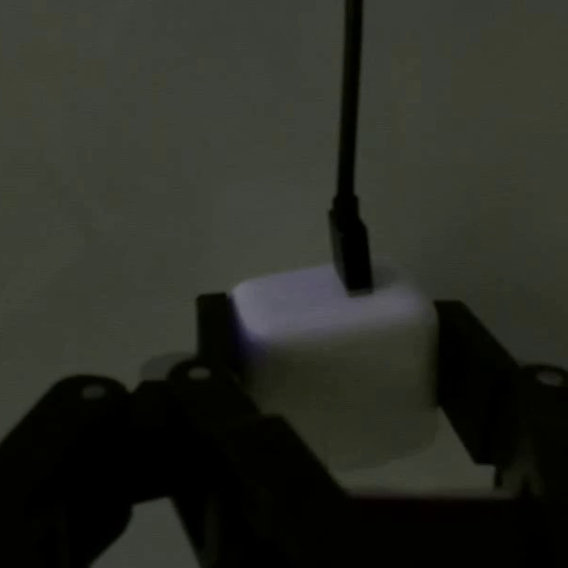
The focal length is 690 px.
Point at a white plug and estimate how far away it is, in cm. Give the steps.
Location: (338, 347)
Endpoints: (327, 265), (360, 467)
Span in pixels = √((360 − 327)² + (467 − 265)²) = 205 px
True span ≈ 4.7 cm
Depth = focal length × true span ÷ span in pixels = 690 × 4.7 ÷ 205 = 15.8 cm
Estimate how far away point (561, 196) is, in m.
0.188
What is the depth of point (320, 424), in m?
0.154
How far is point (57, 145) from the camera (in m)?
0.171
